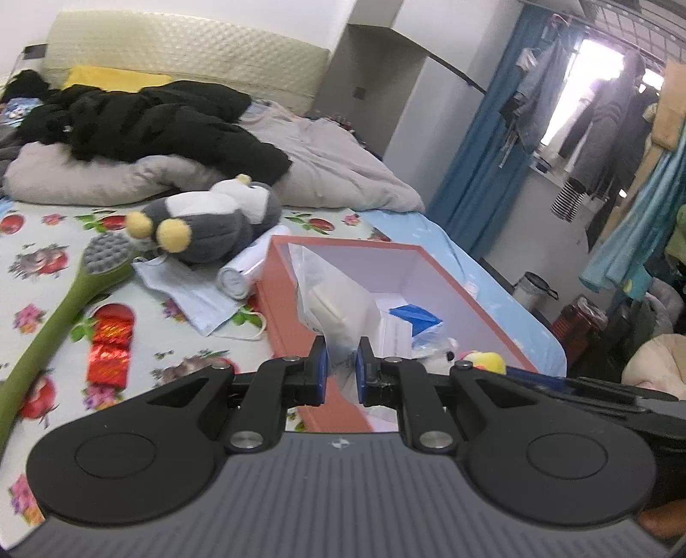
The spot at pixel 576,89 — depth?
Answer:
approx. 140.3 cm
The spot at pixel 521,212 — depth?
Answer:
approx. 218.2 cm
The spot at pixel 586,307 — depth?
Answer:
approx. 140.6 cm
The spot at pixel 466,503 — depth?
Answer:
approx. 4.0 cm
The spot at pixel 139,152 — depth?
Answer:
approx. 59.9 cm
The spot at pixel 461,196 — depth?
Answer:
approx. 249.2 cm
